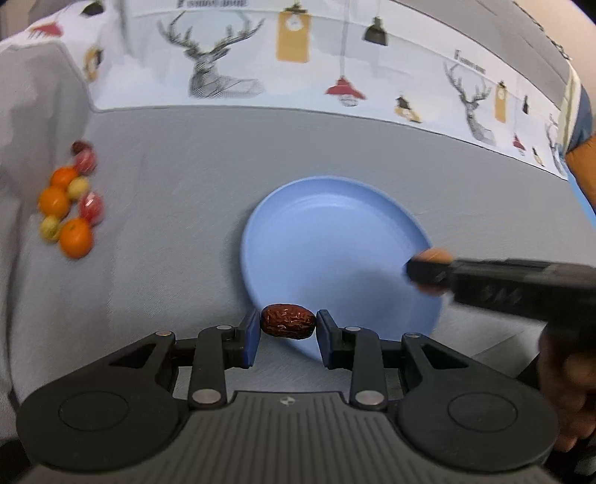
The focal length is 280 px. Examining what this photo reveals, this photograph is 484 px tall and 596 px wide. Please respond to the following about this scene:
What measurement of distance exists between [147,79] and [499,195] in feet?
2.195

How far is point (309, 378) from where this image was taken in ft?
0.653

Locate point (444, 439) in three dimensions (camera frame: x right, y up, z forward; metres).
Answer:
(0.033, -0.041, 0.042)

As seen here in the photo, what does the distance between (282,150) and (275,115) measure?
0.083m

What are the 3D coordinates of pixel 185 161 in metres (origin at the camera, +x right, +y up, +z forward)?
(-0.120, 0.100, 0.294)

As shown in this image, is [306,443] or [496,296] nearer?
[306,443]

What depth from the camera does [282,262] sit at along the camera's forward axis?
0.811ft

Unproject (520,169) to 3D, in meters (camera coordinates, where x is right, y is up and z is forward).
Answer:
(0.610, 0.208, 0.522)

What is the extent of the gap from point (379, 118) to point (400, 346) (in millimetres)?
450

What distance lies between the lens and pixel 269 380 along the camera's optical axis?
0.193 metres

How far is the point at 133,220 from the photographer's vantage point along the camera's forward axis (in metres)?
0.240

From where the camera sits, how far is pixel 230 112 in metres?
0.361

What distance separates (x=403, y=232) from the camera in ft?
0.950

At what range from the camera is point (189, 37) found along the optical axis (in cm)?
36.3

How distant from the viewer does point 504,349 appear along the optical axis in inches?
9.38

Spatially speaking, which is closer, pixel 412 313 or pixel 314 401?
pixel 314 401

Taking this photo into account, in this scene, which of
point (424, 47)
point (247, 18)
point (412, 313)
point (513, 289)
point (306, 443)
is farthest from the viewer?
point (424, 47)

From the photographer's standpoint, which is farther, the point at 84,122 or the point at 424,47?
the point at 424,47

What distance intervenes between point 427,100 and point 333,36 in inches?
9.74

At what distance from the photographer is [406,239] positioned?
11.31 inches

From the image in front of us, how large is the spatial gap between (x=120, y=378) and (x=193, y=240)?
0.191 meters

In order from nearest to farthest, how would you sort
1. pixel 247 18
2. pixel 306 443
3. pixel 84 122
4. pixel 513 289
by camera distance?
pixel 306 443, pixel 513 289, pixel 84 122, pixel 247 18

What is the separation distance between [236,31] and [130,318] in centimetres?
47.8
